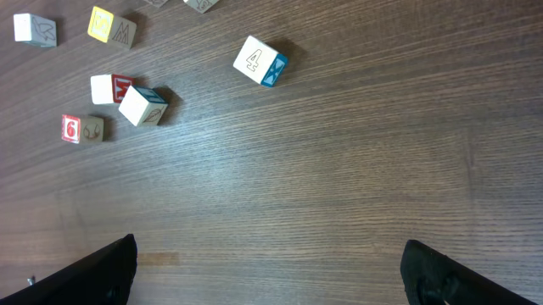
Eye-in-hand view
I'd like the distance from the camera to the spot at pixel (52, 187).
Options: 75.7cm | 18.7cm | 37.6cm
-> 37.6cm
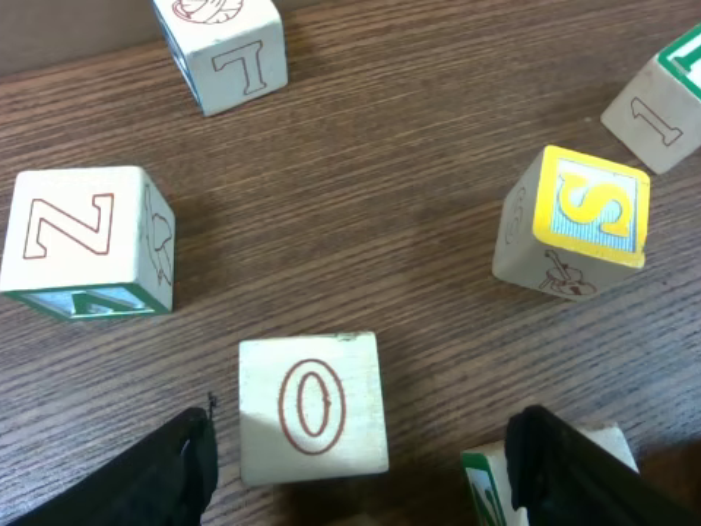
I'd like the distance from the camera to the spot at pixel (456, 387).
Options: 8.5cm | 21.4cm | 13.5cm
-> 13.5cm
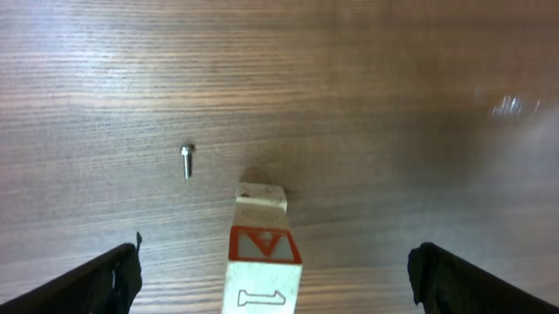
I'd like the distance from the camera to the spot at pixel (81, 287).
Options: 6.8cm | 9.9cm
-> 6.8cm
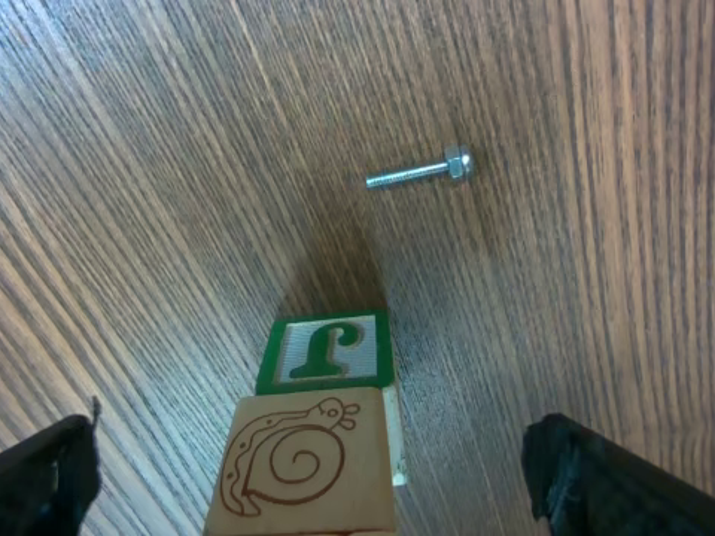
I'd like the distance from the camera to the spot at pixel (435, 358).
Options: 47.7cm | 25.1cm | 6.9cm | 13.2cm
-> 13.2cm
